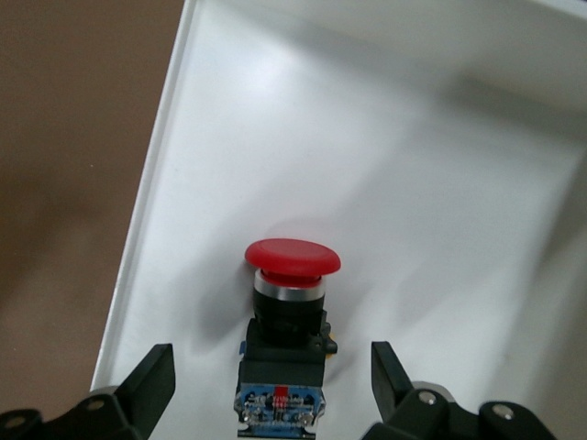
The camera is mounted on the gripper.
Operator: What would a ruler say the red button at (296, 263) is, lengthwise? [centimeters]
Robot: about 5.2 centimeters
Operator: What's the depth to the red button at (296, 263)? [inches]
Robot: about 7.2 inches
